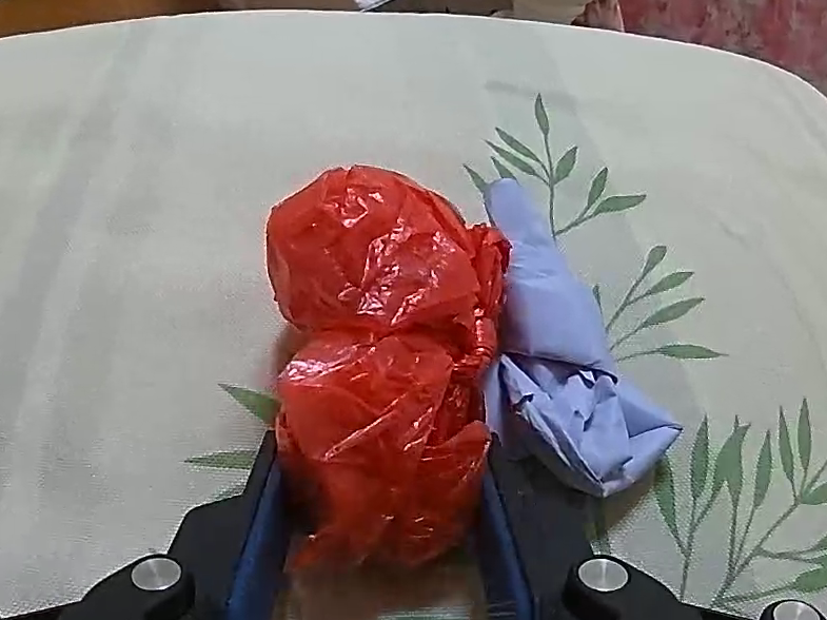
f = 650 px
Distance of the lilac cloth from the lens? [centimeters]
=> Approx. 11.7 cm
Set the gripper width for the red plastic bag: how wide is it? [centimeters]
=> Approx. 3.4 cm
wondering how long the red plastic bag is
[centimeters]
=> Approx. 6.9 cm
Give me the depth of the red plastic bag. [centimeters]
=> Approx. 10.8 cm
